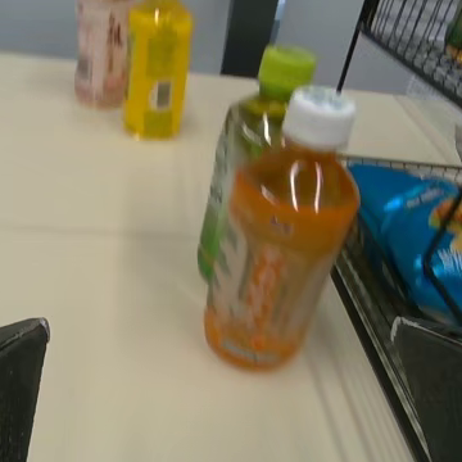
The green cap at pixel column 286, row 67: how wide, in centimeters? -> That'd be about 2.8 cm.
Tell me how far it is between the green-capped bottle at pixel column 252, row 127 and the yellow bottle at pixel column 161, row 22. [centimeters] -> Roughly 22.1 cm in a straight line.
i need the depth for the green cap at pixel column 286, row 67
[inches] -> I'd estimate 10.6 in.
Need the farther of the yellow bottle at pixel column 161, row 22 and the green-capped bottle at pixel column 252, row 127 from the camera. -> The yellow bottle is deeper.
